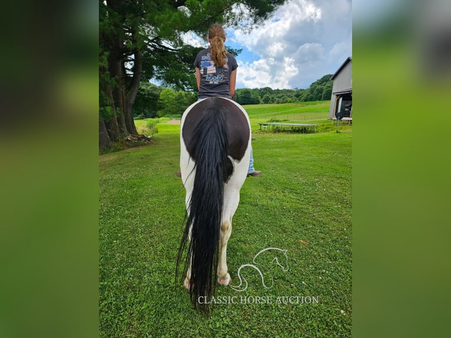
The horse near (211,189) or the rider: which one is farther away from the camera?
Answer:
the rider
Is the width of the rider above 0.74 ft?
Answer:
yes
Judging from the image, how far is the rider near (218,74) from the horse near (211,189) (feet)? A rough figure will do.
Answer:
~4 ft
